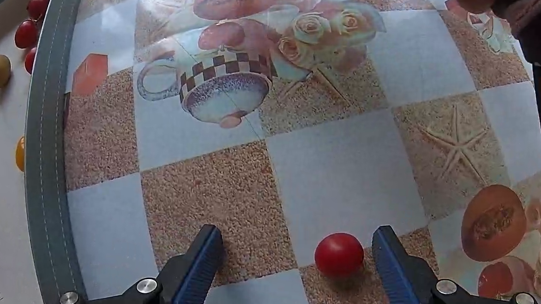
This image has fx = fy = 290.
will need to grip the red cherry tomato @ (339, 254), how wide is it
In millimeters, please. 20 millimeters
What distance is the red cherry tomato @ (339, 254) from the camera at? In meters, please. 0.108 meters
